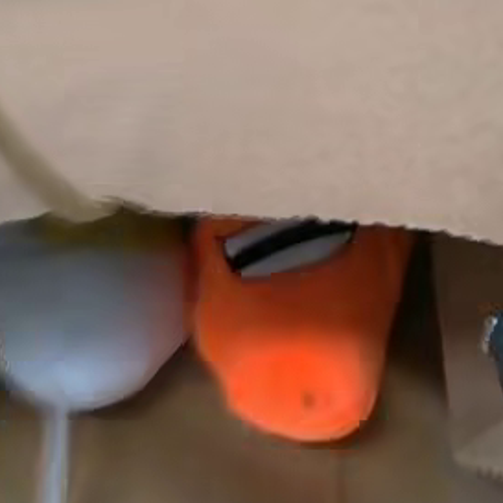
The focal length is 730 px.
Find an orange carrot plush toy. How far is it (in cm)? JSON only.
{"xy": [299, 295], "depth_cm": 17.3}
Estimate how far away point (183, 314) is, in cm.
19.6
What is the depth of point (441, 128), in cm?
12.8
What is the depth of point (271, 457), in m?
0.197
